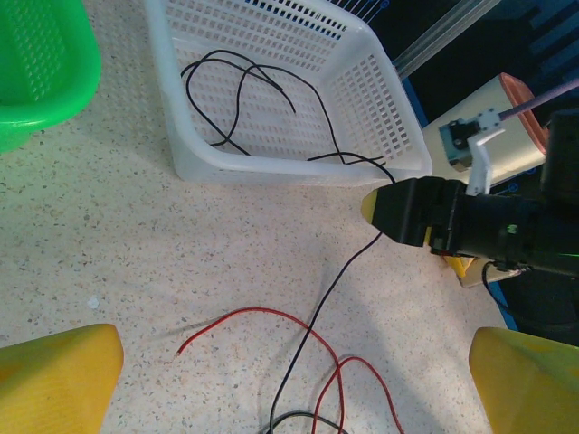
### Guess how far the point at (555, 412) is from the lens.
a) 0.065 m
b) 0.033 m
a

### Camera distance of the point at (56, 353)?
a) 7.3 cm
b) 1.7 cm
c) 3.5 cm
a

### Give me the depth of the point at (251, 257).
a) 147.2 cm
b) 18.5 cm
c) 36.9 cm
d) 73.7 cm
c

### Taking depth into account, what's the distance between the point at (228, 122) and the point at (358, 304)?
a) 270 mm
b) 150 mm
a

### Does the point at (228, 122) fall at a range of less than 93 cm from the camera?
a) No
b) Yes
b

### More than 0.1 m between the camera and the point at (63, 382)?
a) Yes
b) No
b

